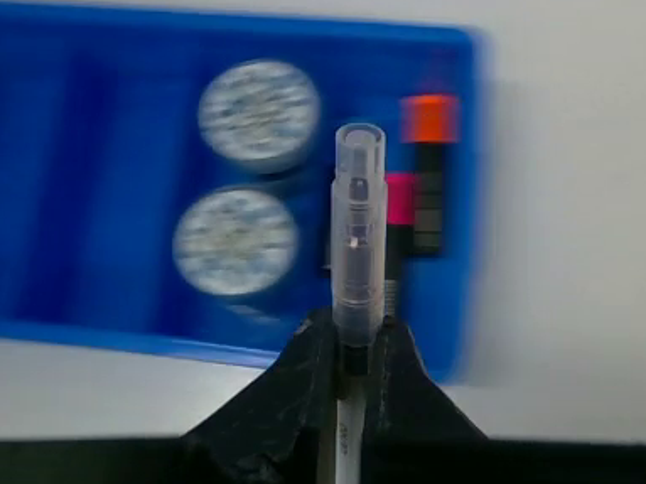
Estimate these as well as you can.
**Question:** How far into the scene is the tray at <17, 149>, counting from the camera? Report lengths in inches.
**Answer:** 18.0 inches

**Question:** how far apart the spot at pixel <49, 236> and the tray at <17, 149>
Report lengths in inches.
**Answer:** 2.6 inches

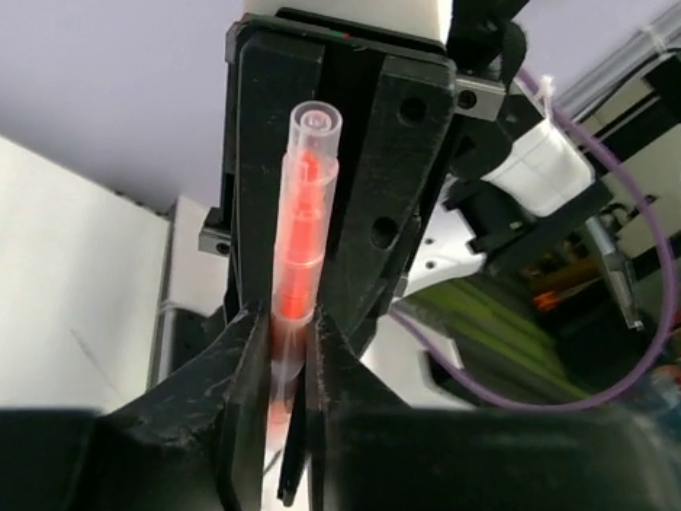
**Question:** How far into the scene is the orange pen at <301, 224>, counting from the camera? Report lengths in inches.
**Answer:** 4.4 inches

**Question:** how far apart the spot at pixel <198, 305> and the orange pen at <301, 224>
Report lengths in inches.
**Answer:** 23.1 inches

